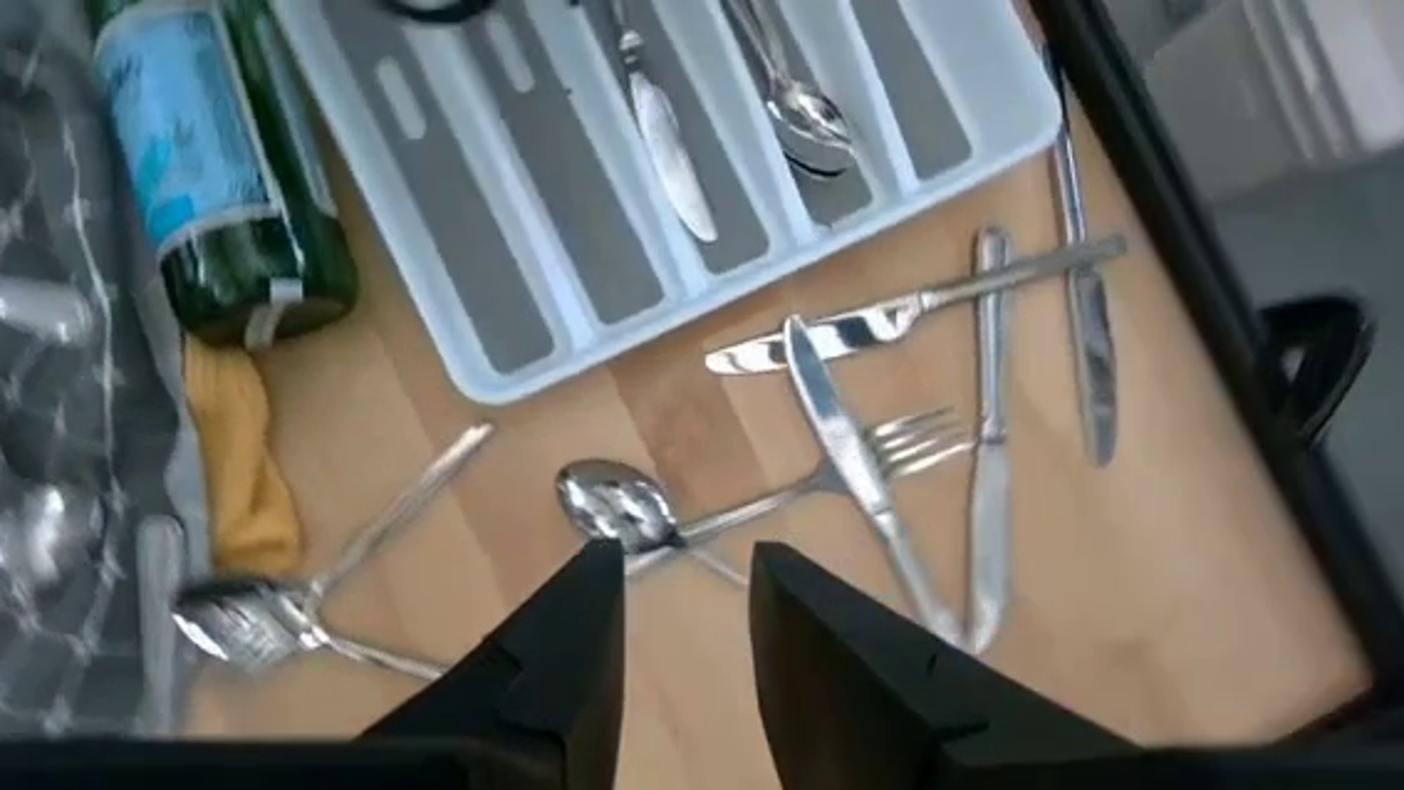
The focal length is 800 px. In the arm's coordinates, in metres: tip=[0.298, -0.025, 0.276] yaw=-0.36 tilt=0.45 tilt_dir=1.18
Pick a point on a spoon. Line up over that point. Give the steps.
Spoon: pixel (610, 496)
Spot straight below the gripper: (627, 535)
Gap right in the image ≈ -0.008 m
Gap up in the image ≈ 0.018 m
Image right, in the arm's axes = (cos(yaw), sin(yaw)) = (cos(-0.36), sin(-0.36)) = (0.936, -0.352)
Image up, in the arm's axes = (-sin(yaw), cos(yaw)) = (0.352, 0.936)
Move = gap right × image right + gap up × image up = -0.008 × (0.936, -0.352) + 0.018 × (0.352, 0.936) = (-0.001, 0.020) m
Target = tip + move = (0.298, -0.025) + (-0.001, 0.020) = (0.297, -0.005) m
Distance to move = √((-0.001)² + 0.020²) = 0.02002 m
Lined up already (within 0.02 m)? 0.02002 ≥ 0.02, so no
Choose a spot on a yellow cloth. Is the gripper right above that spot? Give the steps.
Yellow cloth: pixel (258, 543)
Spot straight below the gripper: (627, 535)
Gap right in the image ≈ -0.171 m
Gap up in the image ≈ -0.003 m
Image right, in the arm's axes = (cos(yaw), sin(yaw)) = (cos(-0.36), sin(-0.36)) = (0.936, -0.352)
Image up, in the arm's axes = (-sin(yaw), cos(yaw)) = (0.352, 0.936)
Move = gap right × image right + gap up × image up = -0.171 × (0.936, -0.352) + (-0.003) × (0.352, 0.936) = (-0.161, 0.057) m
Target = tip + move = (0.298, -0.025) + (-0.161, 0.057) = (0.137, 0.032) m
Distance to move = √((-0.161)² + 0.057²) = 0.171 m
Lined up (within 0.02 m)? 0.171 ≥ 0.02, so no
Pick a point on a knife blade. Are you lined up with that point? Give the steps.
Knife blade: pixel (991, 471)
Spot straight below the gripper: (627, 535)
Gap right in the image ≈ 0.188 m
Gap up in the image ≈ 0.032 m
Image right, in the arm's axes = (cos(yaw), sin(yaw)) = (cos(-0.36), sin(-0.36)) = (0.936, -0.352)
Image up, in the arm's axes = (-sin(yaw), cos(yaw)) = (0.352, 0.936)
Move = gap right × image right + gap up × image up = 0.188 × (0.936, -0.352) + 0.032 × (0.352, 0.936) = (0.187, -0.036) m
Target = tip + move = (0.298, -0.025) + (0.187, -0.036) = (0.485, -0.061) m
Distance to move = √(0.187² + (-0.036)²) = 0.190 m
Lined up (within 0.02 m)? 0.190 ≥ 0.02, so no
